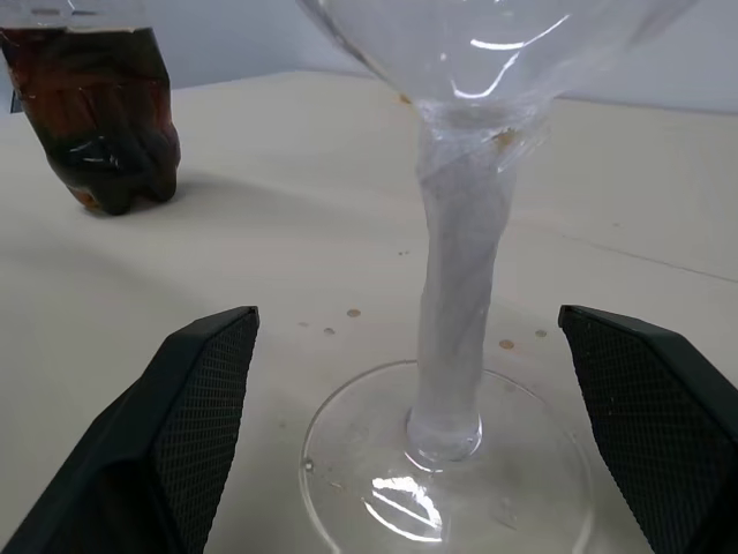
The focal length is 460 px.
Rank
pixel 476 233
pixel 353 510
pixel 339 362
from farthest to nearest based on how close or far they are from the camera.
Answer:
pixel 339 362 → pixel 353 510 → pixel 476 233

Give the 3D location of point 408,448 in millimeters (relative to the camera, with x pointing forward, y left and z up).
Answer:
(123, -13, -47)

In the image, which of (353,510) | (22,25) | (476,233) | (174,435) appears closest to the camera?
(174,435)

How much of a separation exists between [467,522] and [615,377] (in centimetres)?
5.1

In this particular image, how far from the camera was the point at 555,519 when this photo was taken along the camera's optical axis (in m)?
0.10

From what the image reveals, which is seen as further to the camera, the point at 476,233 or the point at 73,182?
the point at 73,182

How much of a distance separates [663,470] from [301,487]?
0.08 m

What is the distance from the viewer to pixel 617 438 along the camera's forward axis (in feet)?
0.26

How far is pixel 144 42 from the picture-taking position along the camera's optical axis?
0.824ft

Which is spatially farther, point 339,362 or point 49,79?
point 49,79

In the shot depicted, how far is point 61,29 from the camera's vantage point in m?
0.23

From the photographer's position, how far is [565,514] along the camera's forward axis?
0.10 meters

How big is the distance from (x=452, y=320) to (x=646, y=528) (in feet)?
0.15

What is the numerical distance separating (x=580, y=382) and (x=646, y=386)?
0.069ft

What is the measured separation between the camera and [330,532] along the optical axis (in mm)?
105

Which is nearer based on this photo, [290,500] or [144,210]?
[290,500]

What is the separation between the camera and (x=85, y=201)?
0.917 ft

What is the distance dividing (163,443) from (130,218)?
25.5 centimetres

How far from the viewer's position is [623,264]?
209 millimetres

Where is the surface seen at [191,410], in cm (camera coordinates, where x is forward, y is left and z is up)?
(6.6, 2.5, -2.0)

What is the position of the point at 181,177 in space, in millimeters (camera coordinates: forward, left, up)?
(332, 131, 71)

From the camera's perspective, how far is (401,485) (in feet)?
0.37

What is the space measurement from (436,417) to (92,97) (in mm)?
248
